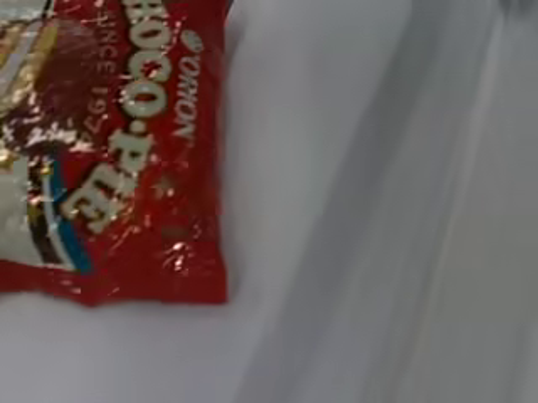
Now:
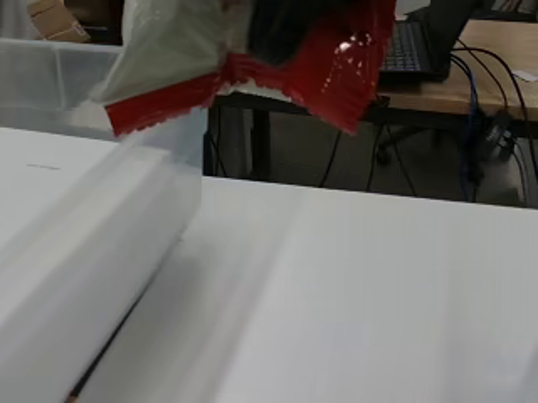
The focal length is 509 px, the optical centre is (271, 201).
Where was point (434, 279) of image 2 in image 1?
out of view
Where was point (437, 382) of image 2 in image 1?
out of view
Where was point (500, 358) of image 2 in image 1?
out of view
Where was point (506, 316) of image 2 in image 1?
out of view
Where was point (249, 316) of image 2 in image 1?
out of view
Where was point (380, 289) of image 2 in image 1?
out of view
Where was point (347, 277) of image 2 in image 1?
out of view
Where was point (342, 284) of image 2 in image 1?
out of view
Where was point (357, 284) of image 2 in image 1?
out of view
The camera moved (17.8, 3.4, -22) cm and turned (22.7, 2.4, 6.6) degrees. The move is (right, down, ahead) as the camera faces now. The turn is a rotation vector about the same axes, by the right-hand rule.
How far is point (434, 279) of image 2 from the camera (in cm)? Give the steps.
In image 1: out of view, so can't triangulate
Estimated depth ≈ 49.1 cm
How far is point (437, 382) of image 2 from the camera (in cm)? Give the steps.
In image 1: out of view, so can't triangulate
Estimated depth ≈ 40.5 cm
